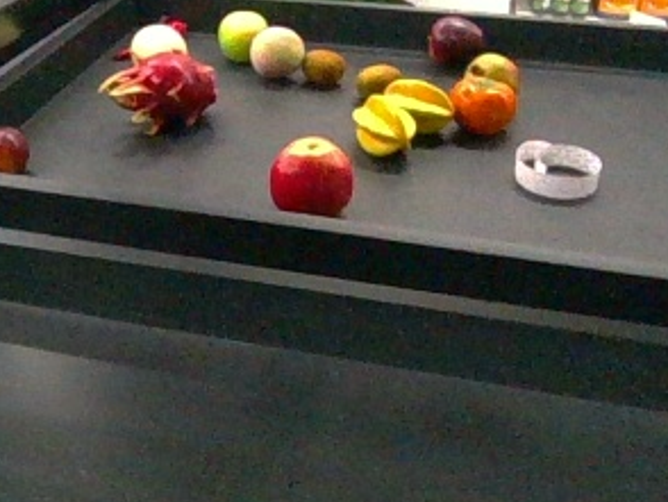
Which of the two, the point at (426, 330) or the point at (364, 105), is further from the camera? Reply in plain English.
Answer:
As for the point at (426, 330) and the point at (364, 105), the farther away is the point at (364, 105).
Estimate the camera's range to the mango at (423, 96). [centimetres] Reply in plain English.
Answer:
The mango at (423, 96) has a depth from the camera of 119.9 centimeters.
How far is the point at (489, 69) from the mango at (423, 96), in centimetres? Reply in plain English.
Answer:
Measured point to point, the point at (489, 69) and the mango at (423, 96) are 10.2 centimeters apart.
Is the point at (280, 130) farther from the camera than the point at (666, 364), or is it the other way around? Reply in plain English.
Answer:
Between the point at (280, 130) and the point at (666, 364), the more distant from the lens is the point at (280, 130).
